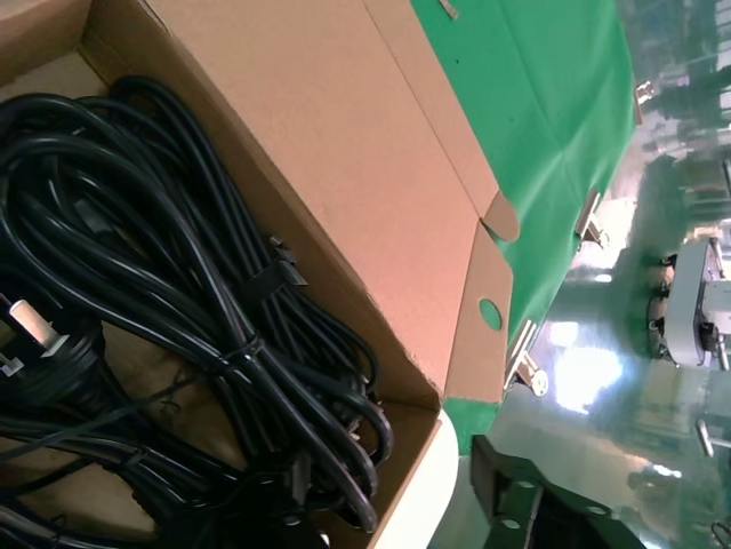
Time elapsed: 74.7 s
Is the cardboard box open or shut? Open
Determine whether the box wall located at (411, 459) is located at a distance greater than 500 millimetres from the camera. no
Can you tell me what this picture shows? A cardboard box holding bundled black cables sits on a green-covered surface above a shiny floor, with part of a black gripper at the bottom edge.
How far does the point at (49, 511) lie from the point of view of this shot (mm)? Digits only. 172
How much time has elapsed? The elapsed time is 74.7 seconds.
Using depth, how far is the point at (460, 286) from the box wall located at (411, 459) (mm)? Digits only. 121
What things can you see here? Cardboard box, black cables, plug, green cloth, metal clips, shiny floor
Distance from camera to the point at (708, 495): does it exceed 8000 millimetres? no
